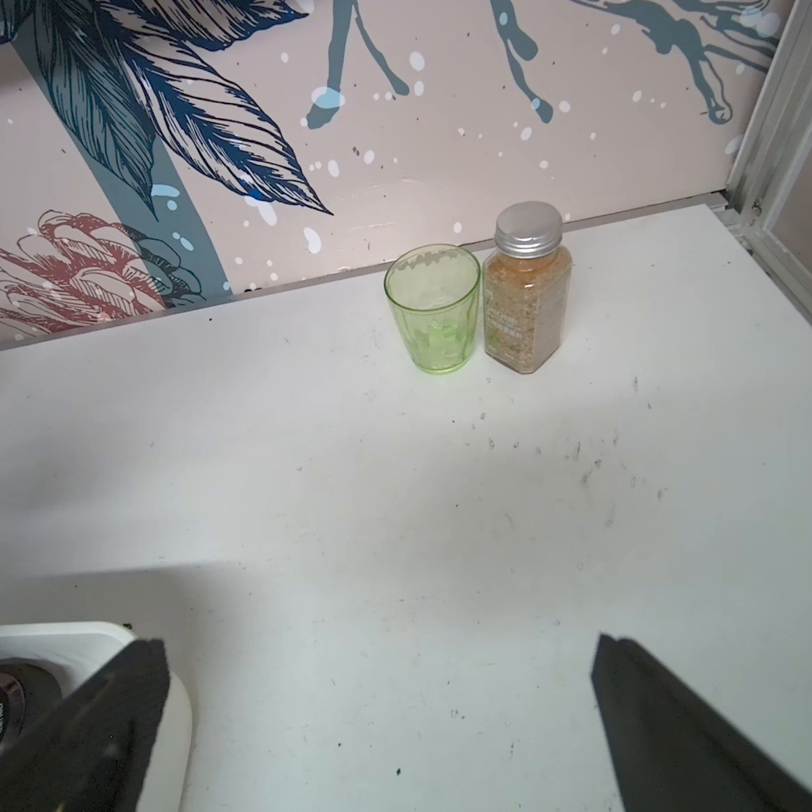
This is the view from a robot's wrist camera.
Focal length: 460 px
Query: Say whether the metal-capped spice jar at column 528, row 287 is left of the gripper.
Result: No.
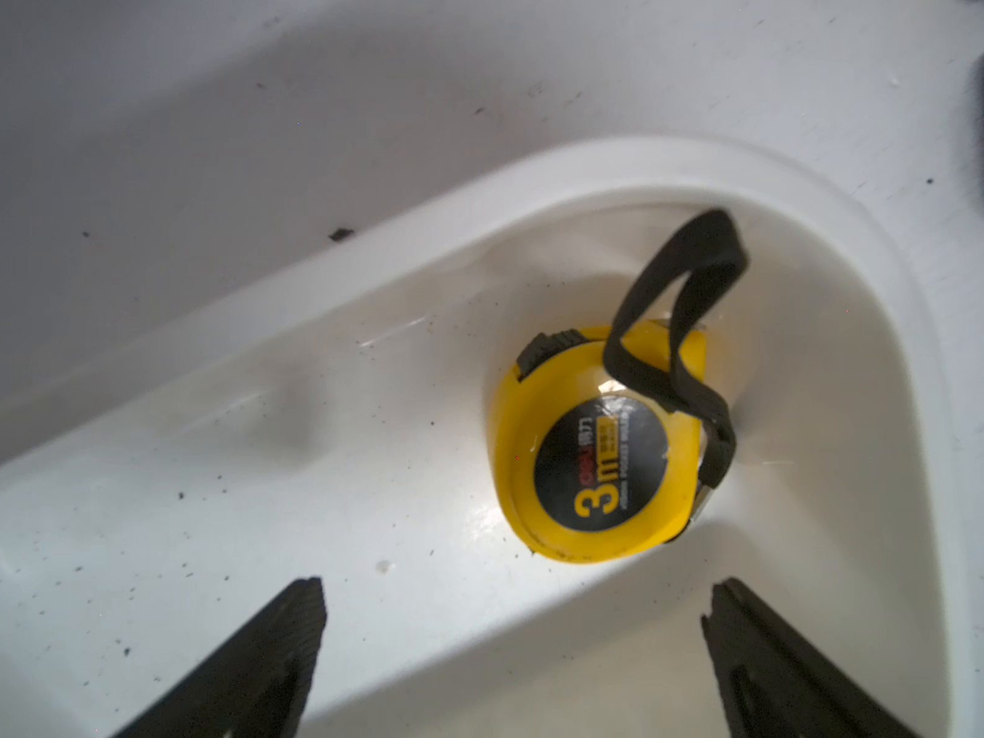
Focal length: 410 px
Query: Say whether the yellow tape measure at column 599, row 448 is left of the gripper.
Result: No.
